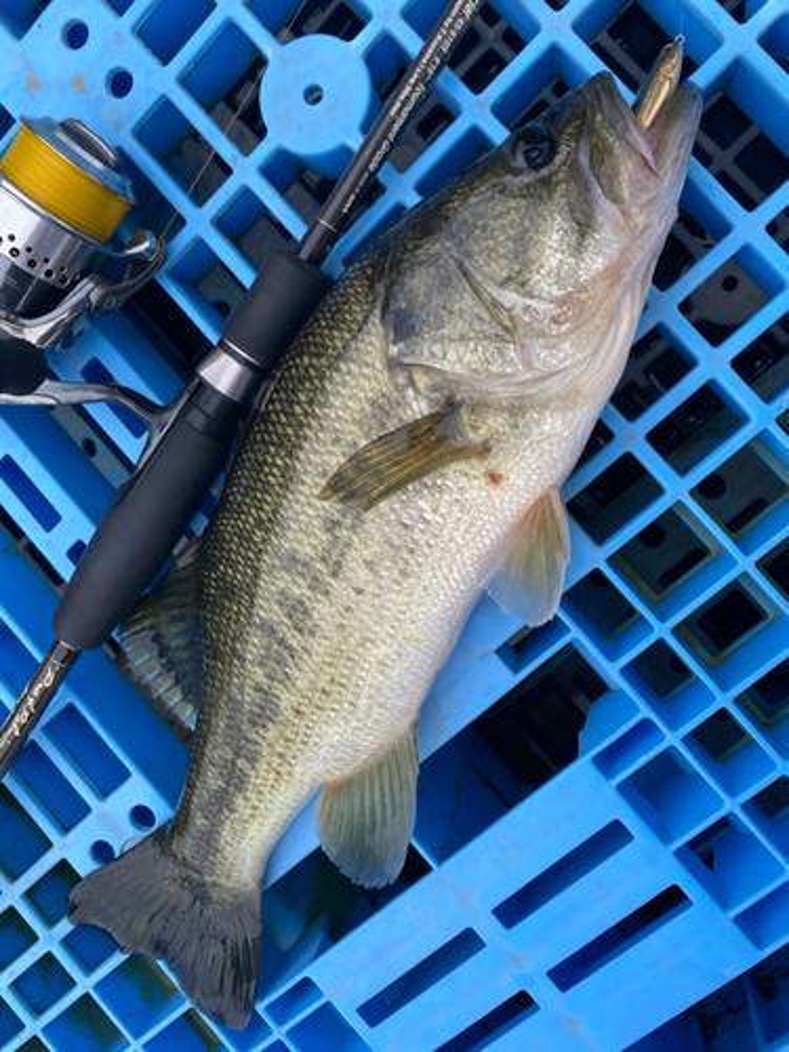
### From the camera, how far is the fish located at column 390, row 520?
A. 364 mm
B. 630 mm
A.

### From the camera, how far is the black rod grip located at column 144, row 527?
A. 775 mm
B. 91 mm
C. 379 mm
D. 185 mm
C.

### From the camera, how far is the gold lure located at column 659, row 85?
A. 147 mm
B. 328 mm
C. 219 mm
B.

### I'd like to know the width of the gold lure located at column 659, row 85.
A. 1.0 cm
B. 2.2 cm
A.

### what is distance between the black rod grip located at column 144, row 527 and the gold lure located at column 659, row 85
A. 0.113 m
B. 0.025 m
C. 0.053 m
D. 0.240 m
D.

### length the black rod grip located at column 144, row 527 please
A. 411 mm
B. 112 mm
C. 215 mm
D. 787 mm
B.

